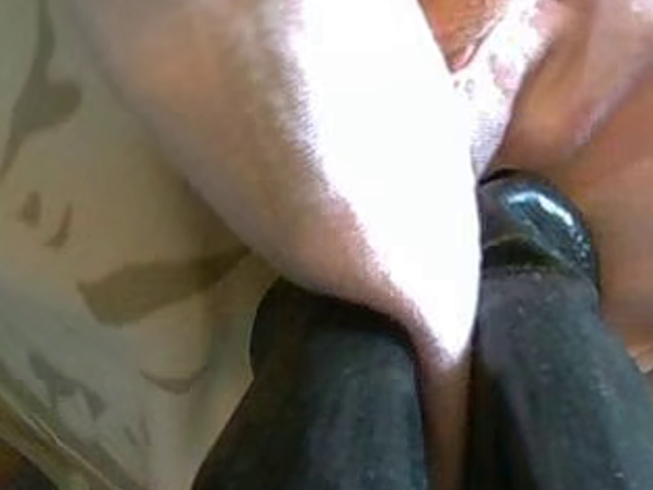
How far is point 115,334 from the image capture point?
3.99 inches

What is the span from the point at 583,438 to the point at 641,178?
4.5 cm

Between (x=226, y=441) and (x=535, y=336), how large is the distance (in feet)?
0.084

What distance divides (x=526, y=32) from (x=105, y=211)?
0.047m

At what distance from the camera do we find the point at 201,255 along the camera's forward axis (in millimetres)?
81

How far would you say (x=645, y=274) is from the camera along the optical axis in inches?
3.64

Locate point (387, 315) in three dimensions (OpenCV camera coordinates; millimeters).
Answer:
(5, 6, 65)

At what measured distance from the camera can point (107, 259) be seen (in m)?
0.088

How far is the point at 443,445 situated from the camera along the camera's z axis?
0.225ft

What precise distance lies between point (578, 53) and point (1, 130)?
0.061 m

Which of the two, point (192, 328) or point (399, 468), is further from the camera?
point (192, 328)

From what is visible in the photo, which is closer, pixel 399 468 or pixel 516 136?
pixel 399 468

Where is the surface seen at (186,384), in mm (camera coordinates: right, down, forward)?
(-17, 17, 101)

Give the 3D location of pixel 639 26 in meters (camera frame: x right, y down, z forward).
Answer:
(0.033, -0.023, 0.088)

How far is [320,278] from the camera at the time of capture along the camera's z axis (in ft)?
0.212

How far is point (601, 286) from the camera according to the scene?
0.311ft

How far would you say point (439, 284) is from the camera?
6.6 cm

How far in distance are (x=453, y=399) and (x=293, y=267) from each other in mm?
17

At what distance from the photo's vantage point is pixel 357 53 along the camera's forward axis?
6.4 cm

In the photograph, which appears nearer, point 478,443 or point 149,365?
point 478,443
